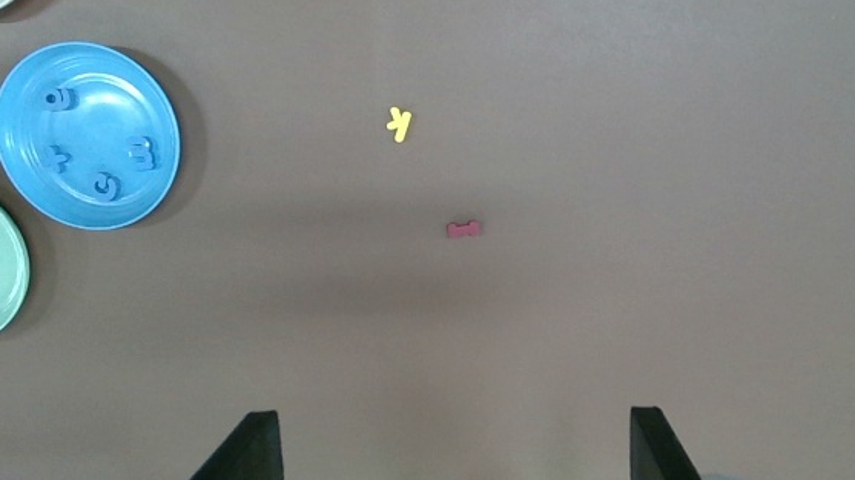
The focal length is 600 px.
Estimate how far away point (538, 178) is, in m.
0.64
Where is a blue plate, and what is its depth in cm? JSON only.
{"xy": [85, 78], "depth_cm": 63.0}
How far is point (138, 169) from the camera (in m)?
0.64
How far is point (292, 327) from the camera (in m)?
0.68
